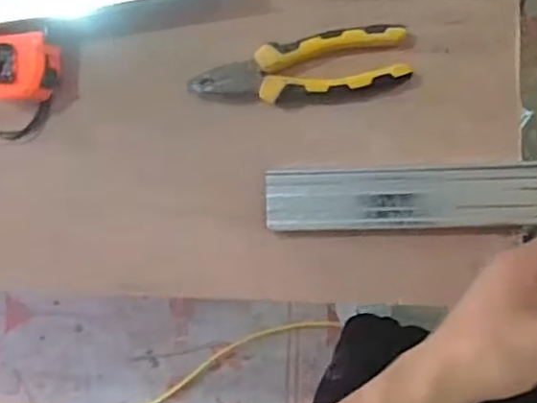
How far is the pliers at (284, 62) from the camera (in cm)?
58.2
